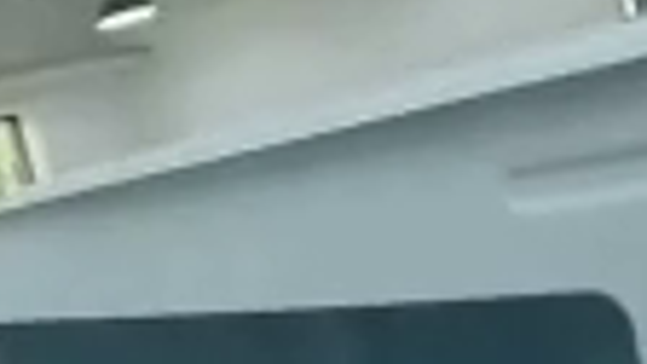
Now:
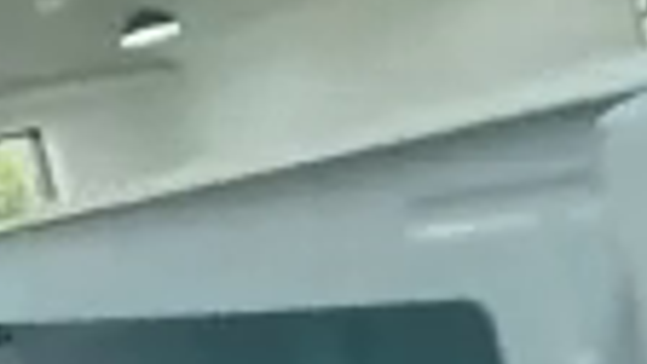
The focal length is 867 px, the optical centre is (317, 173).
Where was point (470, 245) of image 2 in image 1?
[597, 221]
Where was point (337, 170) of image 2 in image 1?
[416, 127]
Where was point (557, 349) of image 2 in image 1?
out of view
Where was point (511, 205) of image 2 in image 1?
out of view
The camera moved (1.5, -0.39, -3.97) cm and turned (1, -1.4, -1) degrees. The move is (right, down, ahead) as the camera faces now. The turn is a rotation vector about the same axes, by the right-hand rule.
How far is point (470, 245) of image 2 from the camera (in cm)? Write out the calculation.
In image 1: (597, 221)
Lens distortion: too large to triangulate
Depth ≈ 15.8 cm
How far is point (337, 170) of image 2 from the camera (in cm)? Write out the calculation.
In image 1: (416, 127)
Lens distortion: small
With the camera's turn undone = (416, 127) rotated by (-1, 1.4, 1) degrees = (438, 144)
Disparity in x = 438 - 337 = 101 px
Pixels from centre = 438 - 317 = 121 px
Depth = (focal length · move right - pixels from centre · move ahead) / disparity = (867 · 1.5 - 121 · (-3.97)) / 101 = (1300.5 - (-480.37)) / 101 = 1780.87 / 101 = 17.6 cm
